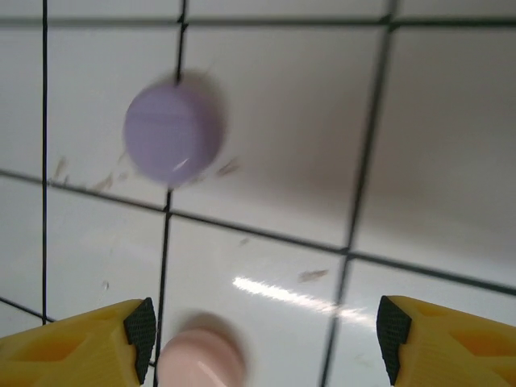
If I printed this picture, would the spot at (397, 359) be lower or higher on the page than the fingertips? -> lower
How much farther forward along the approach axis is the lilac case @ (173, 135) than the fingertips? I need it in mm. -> 83 millimeters
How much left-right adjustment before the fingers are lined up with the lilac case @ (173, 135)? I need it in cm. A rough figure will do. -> left by 4 centimeters
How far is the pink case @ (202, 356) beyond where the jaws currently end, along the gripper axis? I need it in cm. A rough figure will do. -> 4 centimeters
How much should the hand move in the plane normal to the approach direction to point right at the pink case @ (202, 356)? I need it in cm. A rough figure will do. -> left by 3 centimeters, down by 8 centimeters
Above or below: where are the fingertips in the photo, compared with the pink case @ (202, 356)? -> above
